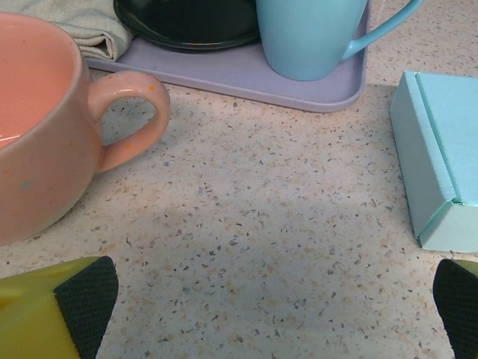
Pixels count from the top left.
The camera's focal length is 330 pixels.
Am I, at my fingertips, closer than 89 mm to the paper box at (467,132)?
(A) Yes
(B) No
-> (B)
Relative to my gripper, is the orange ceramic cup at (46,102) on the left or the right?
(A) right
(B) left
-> (B)
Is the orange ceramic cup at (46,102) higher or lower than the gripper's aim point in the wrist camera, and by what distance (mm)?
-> up 17 mm
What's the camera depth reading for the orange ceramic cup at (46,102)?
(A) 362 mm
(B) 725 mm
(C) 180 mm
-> (C)
